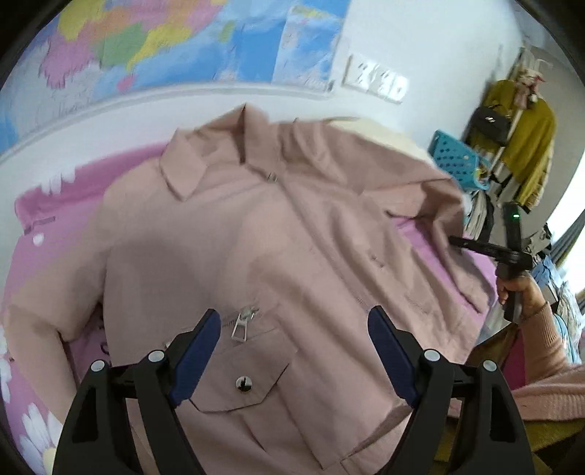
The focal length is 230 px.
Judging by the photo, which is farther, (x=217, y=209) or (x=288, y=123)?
(x=288, y=123)

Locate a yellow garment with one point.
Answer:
(527, 139)

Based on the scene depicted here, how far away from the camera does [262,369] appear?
168 millimetres

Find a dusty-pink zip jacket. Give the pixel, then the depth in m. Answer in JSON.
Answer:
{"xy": [278, 241], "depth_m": 0.261}

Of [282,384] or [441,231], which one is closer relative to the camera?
[282,384]

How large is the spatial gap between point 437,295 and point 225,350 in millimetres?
268

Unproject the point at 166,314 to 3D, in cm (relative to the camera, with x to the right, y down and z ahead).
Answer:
(-11.0, 5.5, 17.0)

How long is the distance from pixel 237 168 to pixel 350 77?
1.115 feet

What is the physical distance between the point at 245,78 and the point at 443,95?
70.6 centimetres

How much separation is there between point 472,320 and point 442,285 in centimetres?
7.6

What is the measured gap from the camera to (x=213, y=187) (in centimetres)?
29.8

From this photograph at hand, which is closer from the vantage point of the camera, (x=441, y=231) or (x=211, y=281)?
(x=211, y=281)

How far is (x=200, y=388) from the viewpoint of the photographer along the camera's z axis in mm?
144

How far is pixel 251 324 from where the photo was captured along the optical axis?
193 mm

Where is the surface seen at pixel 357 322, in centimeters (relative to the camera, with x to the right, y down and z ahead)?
(6.6, 7.1, 21.3)

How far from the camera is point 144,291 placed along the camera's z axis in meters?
0.177

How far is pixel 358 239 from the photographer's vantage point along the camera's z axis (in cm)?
29.4

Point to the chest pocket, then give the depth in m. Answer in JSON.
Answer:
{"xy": [249, 380], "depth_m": 0.159}

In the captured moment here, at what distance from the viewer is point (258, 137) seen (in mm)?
344

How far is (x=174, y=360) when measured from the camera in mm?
66

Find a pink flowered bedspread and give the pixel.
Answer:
(55,219)
